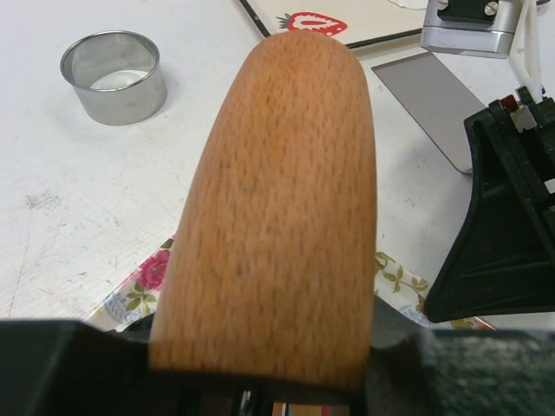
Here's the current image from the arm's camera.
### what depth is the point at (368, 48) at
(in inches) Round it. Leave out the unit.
14

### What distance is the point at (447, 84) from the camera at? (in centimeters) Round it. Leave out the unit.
34

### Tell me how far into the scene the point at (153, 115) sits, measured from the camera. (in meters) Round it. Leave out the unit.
0.31

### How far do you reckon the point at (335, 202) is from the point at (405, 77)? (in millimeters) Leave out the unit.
323

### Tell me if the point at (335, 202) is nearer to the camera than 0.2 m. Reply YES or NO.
YES

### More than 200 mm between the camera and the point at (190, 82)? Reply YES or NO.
YES

